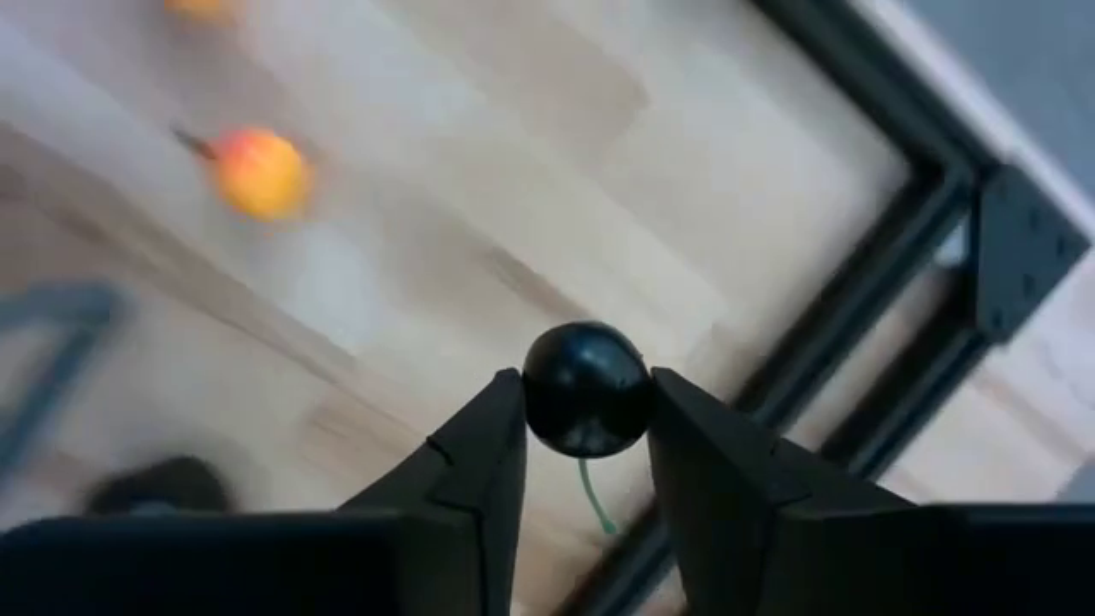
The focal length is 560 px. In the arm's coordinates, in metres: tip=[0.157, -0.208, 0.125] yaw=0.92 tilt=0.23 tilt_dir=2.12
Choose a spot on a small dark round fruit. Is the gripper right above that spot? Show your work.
Small dark round fruit: at (584, 380)
Where the gripper would land: (599, 401)
Gap right in the picture ≈ -0.005 m
Gap up in the picture ≈ 0.006 m
Picture right, in the arm's axes = (cos(yaw), sin(yaw)) = (cos(0.92), sin(0.92)) = (0.606, 0.796)
Picture up, in the arm's axes = (-sin(yaw), cos(yaw)) = (-0.796, 0.606)
Move = gap right × picture right + gap up × picture up = -0.005 × (0.606, 0.796) + 0.006 × (-0.796, 0.606) = (-0.008, 0.000) m
Goal = tip + move = (0.157, -0.208) + (-0.008, 0.000) = (0.149, -0.208) m
Length of the move = √((-0.008)² + 0.000²) = 0.008 m
Lined up (within 0.02 m)? 0.008 < 0.02, so yes
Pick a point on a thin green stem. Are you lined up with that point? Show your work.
Thin green stem: at (592, 497)
Where the gripper would land: (599, 401)
Gap right in the picture ≈ 0.024 m
Gap up in the picture ≈ -0.093 m
Picture right, in the arm's axes = (cos(yaw), sin(yaw)) = (cos(0.92), sin(0.92)) = (0.606, 0.796)
Picture up, in the arm's axes = (-sin(yaw), cos(yaw)) = (-0.796, 0.606)
Move = gap right × picture right + gap up × picture up = 0.024 × (0.606, 0.796) + (-0.093) × (-0.796, 0.606) = (0.089, -0.037) m
Goal = tip + move = (0.157, -0.208) + (0.089, -0.037) = (0.246, -0.245) m
Length of the move = √(0.089² + (-0.037)²) = 0.096 m
Lined up (within 0.02 m)? 0.096 ≥ 0.02, so no
